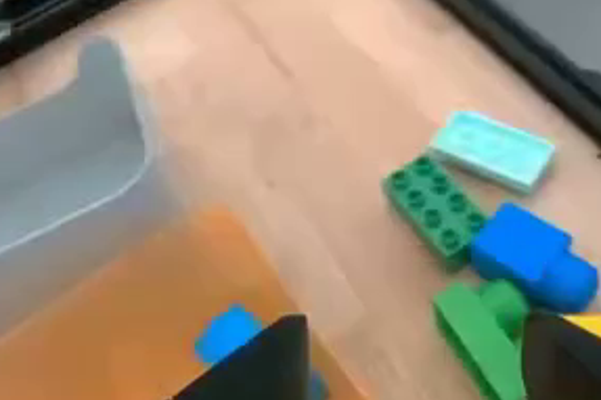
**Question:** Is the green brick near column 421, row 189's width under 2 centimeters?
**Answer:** no

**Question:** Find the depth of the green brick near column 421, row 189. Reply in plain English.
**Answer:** That's 36.9 centimeters.

